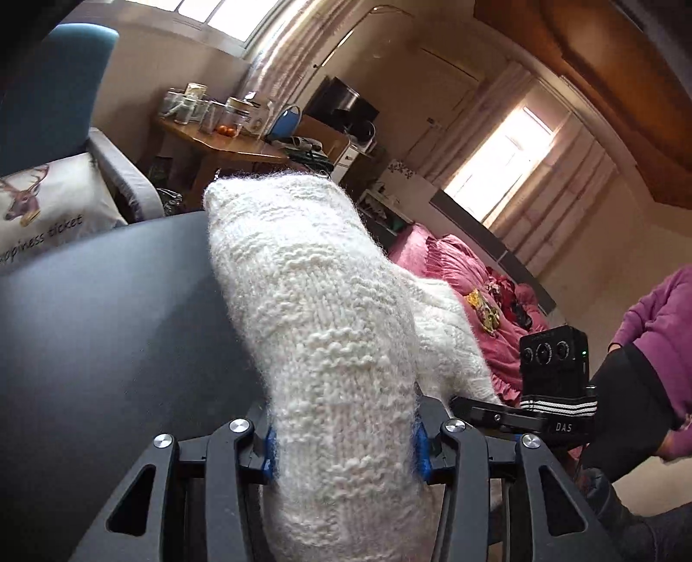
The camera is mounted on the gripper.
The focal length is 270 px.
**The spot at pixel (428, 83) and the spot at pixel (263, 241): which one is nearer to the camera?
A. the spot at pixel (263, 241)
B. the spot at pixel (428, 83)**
A

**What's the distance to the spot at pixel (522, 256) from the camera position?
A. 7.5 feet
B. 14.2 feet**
A

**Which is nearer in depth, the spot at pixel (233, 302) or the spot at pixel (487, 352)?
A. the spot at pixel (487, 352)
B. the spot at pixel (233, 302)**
B

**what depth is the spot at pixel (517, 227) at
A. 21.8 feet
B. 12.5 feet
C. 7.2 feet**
C

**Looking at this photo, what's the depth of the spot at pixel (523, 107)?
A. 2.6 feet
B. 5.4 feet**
B

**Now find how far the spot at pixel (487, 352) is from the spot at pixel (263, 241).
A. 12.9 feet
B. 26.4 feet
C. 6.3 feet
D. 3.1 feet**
D

